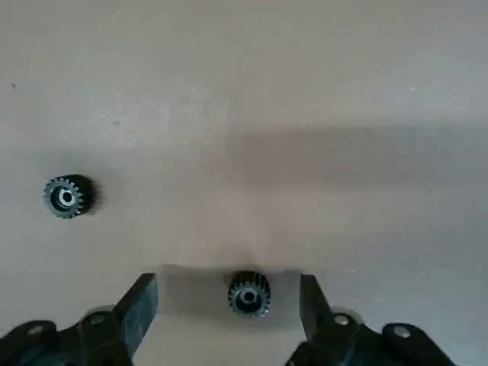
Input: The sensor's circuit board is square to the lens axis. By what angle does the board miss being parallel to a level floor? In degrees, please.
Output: Approximately 10°
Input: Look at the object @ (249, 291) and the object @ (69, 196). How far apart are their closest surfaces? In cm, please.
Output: Approximately 8 centimeters
